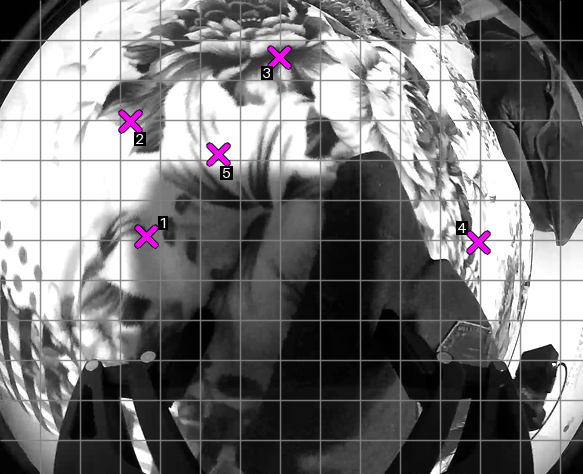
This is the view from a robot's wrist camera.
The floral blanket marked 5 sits 10.5cm from the camera.
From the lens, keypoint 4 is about 20.7cm away.
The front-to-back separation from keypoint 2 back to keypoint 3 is 3.0cm.
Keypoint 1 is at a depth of 9.2cm.
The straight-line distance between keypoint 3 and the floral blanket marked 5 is 8.9cm.
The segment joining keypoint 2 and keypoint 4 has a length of 34.7cm.
